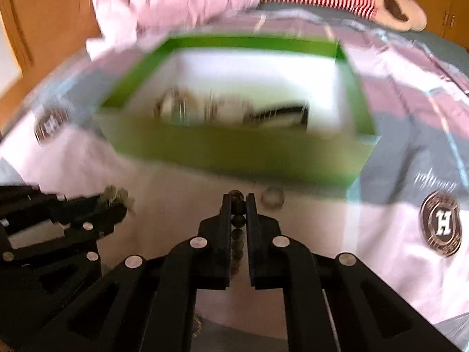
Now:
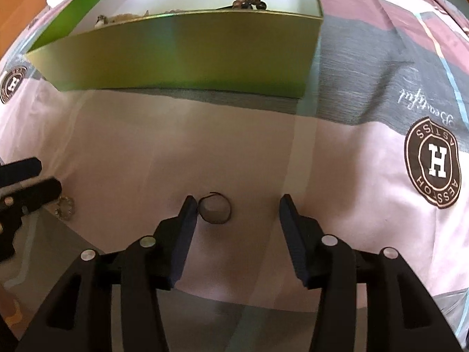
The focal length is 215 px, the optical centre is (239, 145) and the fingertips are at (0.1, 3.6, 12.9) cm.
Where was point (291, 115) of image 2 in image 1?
[343, 205]
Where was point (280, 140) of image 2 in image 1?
[335, 224]
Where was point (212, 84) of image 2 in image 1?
[274, 174]
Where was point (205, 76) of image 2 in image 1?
[268, 169]
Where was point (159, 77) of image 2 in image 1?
[225, 164]
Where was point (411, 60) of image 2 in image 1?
[424, 144]
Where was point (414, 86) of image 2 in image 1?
[427, 166]
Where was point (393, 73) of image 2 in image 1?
[412, 159]
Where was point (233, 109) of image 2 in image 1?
[295, 199]
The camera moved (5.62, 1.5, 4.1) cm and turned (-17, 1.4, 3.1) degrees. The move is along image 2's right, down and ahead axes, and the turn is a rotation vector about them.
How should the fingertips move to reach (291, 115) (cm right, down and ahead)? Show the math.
In image 1: (343, 205)
Lens distortion: too large to triangulate
Estimated depth: about 15.1 cm
Right of the camera: about 3.8 cm
Down from the camera: about -2.2 cm
From the fingertips = (right, down, depth) - fingertips = (3.8, -2.2, 15.1) - (0.1, 3.6, 12.9) = (3.7, -5.8, 2.2) cm
Is that point where the fingertips would close? no
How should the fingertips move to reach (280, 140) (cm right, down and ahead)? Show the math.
In image 1: (335, 224)
Lens distortion: too large to triangulate
Estimated depth: about 14.4 cm
Right of the camera = (x - centre x) * depth / focal length = (280 - 239) * 14.4 / 215 = 2.7 cm
Down from the camera = (y - centre y) * depth / focal length = (140 - 145) * 14.4 / 215 = -0.3 cm
From the fingertips = (right, down, depth) - fingertips = (2.7, -0.3, 14.4) - (0.1, 3.6, 12.9) = (2.6, -3.9, 1.5) cm
Is that point where the fingertips would close? no
